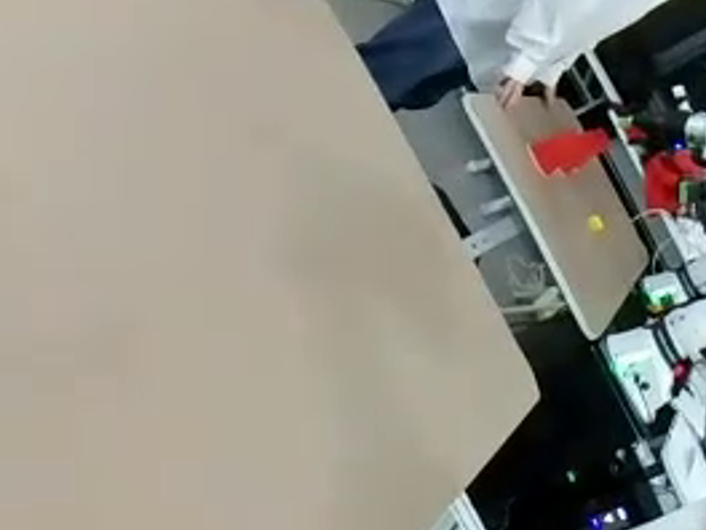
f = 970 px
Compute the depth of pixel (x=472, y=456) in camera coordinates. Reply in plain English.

Pixel (x=472, y=456) is at a depth of 947 mm.

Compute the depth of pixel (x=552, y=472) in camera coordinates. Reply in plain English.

Pixel (x=552, y=472) is at a depth of 2246 mm.

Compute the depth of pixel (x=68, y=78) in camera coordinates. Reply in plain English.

Pixel (x=68, y=78) is at a depth of 683 mm.

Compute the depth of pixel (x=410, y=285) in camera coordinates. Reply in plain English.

Pixel (x=410, y=285) is at a depth of 1024 mm.

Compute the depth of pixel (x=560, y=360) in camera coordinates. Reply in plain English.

Pixel (x=560, y=360) is at a depth of 2234 mm.

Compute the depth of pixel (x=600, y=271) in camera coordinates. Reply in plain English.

Pixel (x=600, y=271) is at a depth of 2309 mm.

